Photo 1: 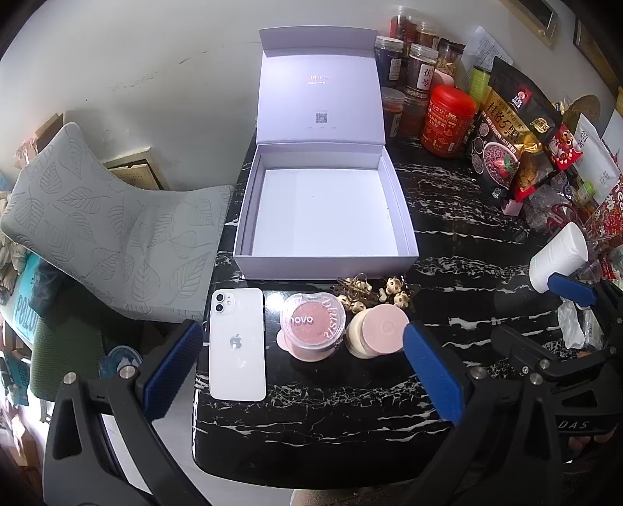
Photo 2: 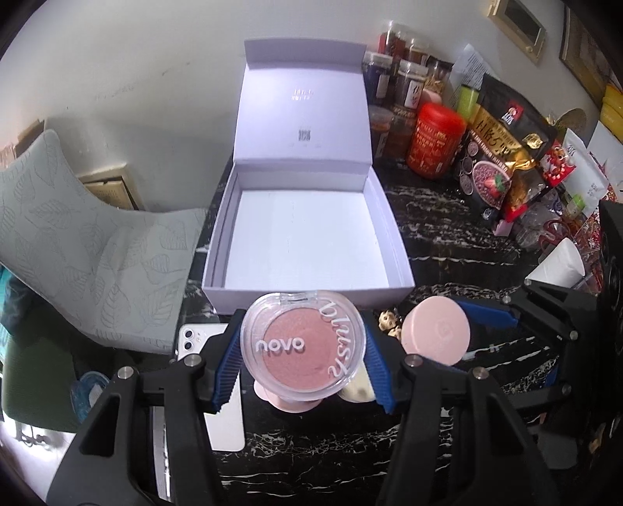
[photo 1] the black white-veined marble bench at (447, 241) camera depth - 311 mm
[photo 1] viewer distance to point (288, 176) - 362 mm
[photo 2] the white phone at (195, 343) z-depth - 233 mm
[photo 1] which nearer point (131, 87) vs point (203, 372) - Point (203, 372)
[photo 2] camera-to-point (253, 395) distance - 208 mm
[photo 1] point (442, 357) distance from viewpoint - 70 mm
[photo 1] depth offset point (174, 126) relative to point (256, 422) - 370 mm
